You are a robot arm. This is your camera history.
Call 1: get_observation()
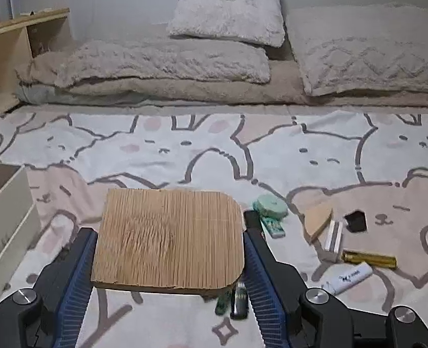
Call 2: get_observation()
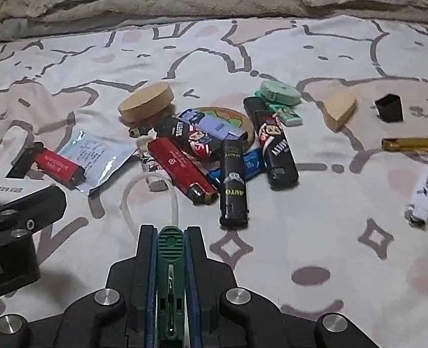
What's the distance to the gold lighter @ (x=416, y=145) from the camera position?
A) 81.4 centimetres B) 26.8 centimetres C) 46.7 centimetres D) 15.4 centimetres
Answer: B
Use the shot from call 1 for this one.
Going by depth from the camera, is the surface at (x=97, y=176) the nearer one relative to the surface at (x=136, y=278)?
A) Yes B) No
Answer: B
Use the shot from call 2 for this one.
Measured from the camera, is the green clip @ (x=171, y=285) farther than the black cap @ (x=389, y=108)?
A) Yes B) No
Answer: B
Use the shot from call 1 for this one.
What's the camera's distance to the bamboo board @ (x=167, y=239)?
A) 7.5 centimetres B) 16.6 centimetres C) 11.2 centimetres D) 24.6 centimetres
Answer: C
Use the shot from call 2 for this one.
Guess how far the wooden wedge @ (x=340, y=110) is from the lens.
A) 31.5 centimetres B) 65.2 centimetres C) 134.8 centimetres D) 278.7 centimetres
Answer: A
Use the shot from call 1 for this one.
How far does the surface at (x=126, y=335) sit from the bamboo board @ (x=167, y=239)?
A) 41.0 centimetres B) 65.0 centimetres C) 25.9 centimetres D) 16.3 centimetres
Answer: C
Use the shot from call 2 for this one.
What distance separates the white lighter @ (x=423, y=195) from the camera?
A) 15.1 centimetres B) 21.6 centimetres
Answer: B
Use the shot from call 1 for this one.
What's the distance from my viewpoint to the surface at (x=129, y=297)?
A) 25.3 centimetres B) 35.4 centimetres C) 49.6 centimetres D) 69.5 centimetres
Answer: B
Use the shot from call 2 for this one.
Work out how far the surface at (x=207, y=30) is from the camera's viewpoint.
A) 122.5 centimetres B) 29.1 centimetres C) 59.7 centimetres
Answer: C
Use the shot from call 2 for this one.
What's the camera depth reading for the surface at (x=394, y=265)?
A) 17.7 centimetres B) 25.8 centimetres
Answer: A
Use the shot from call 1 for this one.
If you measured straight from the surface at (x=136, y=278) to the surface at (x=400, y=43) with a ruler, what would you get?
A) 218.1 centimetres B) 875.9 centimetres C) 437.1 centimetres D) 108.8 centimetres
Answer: D
